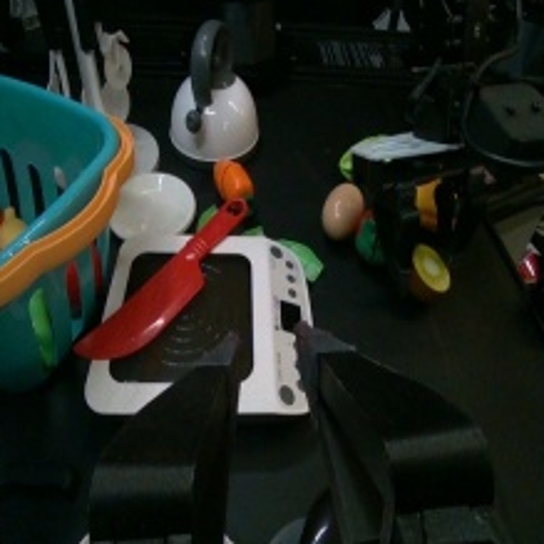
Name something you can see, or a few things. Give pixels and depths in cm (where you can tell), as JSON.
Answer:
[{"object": "kettle", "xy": [209, 117], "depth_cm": 50.4}, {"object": "white scale", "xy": [204, 336]}, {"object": "red spatula", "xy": [167, 281]}]

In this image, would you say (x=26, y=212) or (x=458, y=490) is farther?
(x=26, y=212)

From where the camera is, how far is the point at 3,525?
268 mm

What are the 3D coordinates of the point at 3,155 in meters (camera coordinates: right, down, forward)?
(-0.263, -0.086, 0.373)

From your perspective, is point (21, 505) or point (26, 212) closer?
point (21, 505)

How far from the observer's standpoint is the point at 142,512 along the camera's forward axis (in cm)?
5.8

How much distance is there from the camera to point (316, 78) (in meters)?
0.70

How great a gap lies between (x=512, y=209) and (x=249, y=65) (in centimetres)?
42.2

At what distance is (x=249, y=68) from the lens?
0.65m

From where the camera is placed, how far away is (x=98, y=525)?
5.9 centimetres

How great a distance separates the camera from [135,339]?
317mm

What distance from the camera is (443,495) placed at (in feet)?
0.19

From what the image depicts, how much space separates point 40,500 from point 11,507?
0.067ft

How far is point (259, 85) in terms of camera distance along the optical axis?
0.66m

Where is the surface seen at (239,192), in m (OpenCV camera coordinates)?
(-0.038, -0.070, 0.463)

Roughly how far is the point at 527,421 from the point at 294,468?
0.22m
